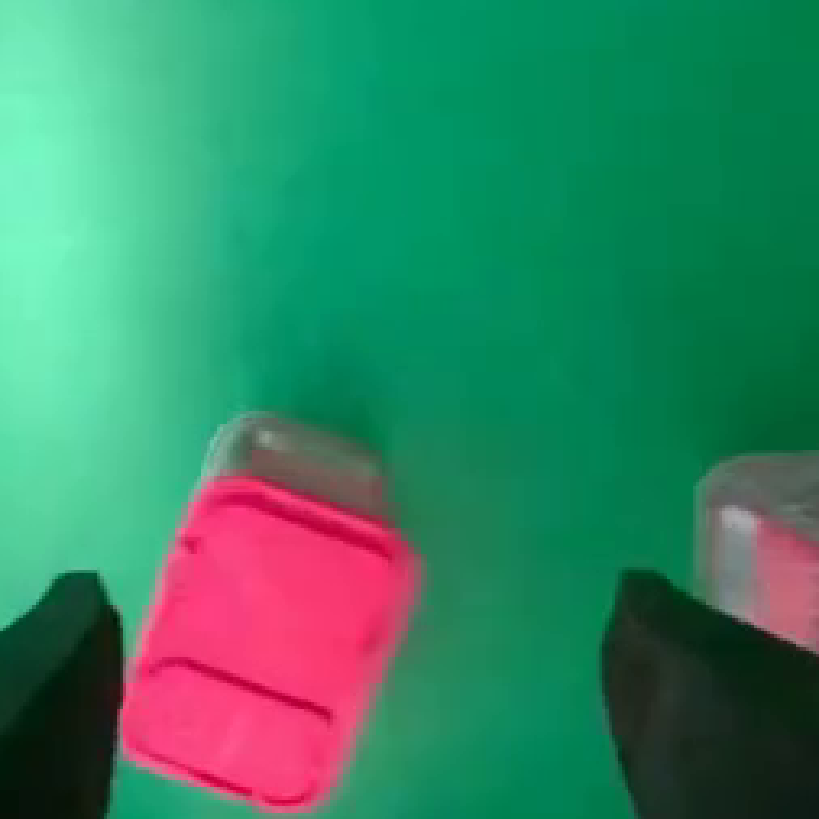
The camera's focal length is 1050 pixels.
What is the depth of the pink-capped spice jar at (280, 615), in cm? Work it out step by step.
Real span ~ 4.7 cm
Edge pixels: (164, 575), (390, 654)
Apparent span = sqrt((390 - 164)**2 + (654 - 575)**2) = 239 px
Depth = focal length * real span / apparent span = 1050 * 4.7 / 239 = 20.6 cm
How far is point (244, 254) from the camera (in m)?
0.279
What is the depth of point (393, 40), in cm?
26.6
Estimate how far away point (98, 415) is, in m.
0.289
